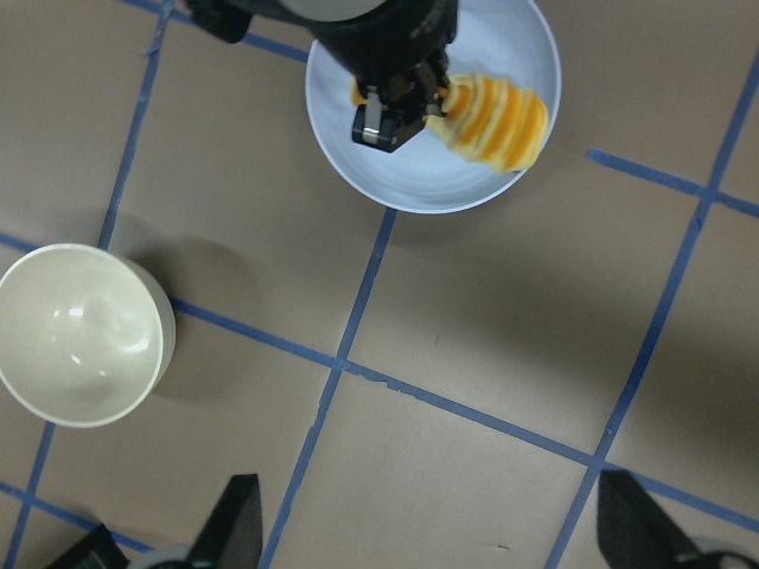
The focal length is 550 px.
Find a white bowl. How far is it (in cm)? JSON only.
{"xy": [85, 319], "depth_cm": 49.7}
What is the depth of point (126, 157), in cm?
49.0
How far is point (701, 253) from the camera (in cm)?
44.8
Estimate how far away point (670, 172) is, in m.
0.45
